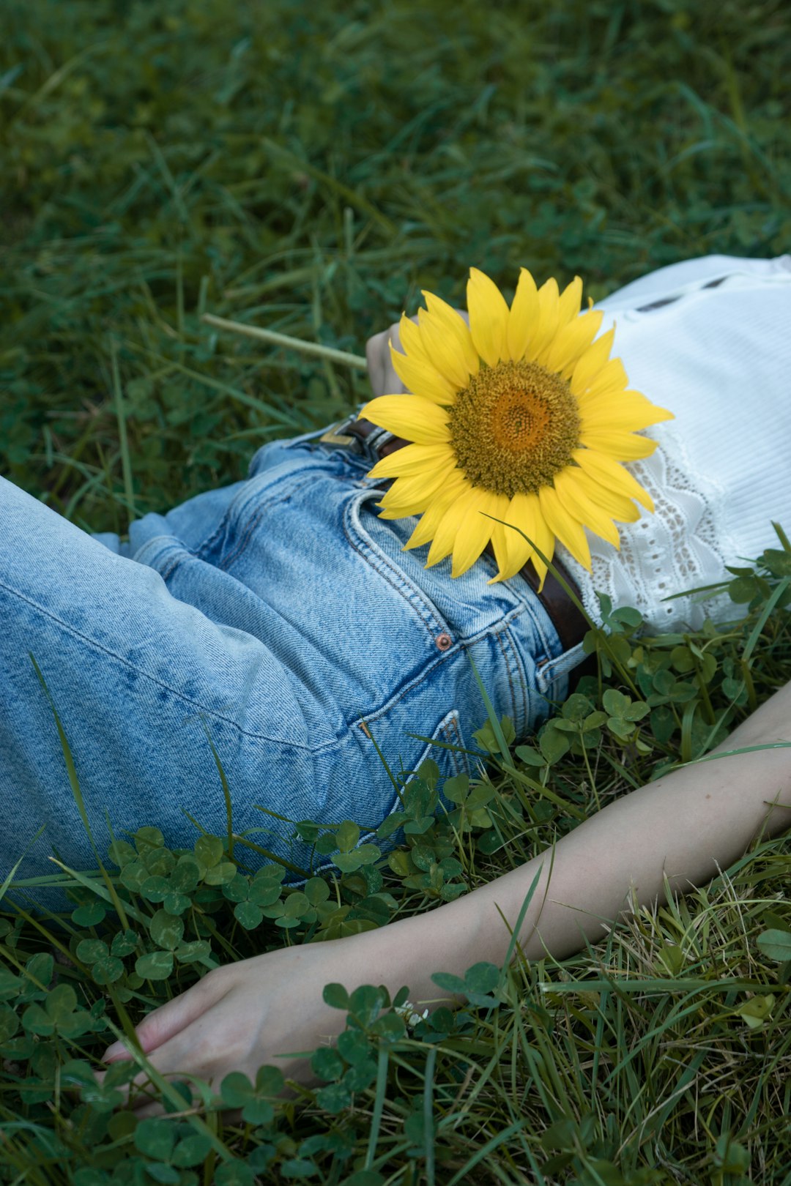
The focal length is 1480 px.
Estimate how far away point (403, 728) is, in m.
0.839
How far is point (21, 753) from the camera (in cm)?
77.2
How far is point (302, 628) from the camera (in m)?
0.839
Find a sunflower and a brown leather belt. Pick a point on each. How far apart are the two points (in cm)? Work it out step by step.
Sunflower: at (513, 427), depth ≈ 81.8 cm
Brown leather belt: at (551, 586), depth ≈ 86.8 cm
Gap in the image plane ≈ 9.2 cm
Depth gap = 86.8 − 81.8 = 5.0 cm
Distance = √(gap in the image plane² + depth gap²) = √(9.2² + 5.0²) = 10.5 cm
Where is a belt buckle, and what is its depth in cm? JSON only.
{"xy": [357, 438], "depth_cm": 91.0}
